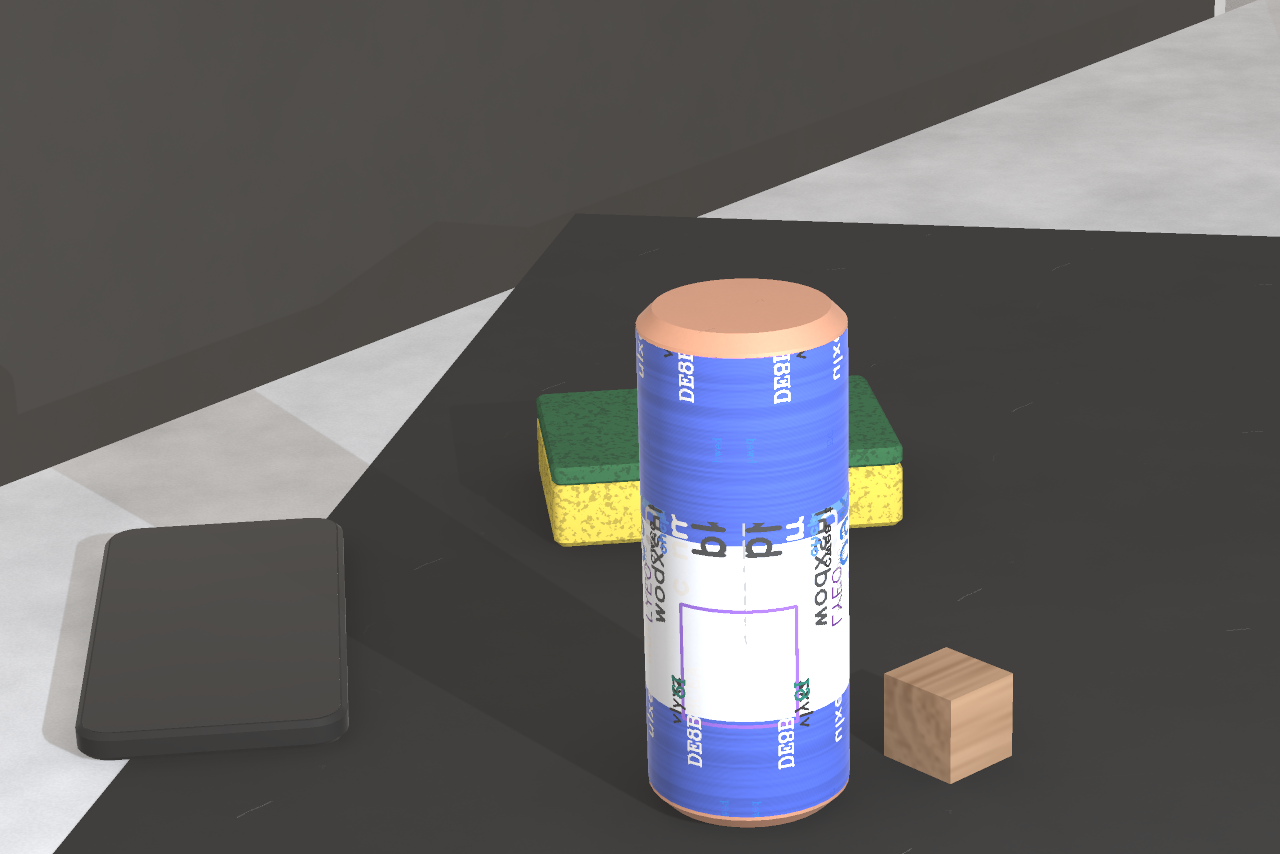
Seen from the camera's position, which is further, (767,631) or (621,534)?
(621,534)

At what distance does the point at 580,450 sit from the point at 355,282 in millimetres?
572

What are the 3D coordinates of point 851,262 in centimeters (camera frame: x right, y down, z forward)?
(8.6, -6.7, 125.8)

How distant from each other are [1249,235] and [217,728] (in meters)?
0.59

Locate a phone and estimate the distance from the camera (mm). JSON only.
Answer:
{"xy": [217, 641], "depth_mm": 895}

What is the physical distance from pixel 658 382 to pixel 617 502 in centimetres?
21.6

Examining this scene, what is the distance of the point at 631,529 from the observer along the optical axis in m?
0.98

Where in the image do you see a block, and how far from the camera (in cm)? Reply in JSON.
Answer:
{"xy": [948, 715], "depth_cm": 80.9}

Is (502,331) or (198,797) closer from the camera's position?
(198,797)

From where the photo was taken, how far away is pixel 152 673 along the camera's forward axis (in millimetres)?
875

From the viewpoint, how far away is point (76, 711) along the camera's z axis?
0.87 metres

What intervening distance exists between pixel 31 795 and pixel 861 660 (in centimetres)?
23.8

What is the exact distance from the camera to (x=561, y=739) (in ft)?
2.78

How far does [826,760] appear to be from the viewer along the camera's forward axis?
79.3 centimetres

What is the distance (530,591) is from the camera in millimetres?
945

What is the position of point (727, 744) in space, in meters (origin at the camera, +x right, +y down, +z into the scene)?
(0.022, 0.081, 0.783)

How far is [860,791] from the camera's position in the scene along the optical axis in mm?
813

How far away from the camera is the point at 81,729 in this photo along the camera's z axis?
2.767 feet

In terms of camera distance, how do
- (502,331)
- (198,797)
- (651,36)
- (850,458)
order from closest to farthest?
(198,797) < (850,458) < (502,331) < (651,36)
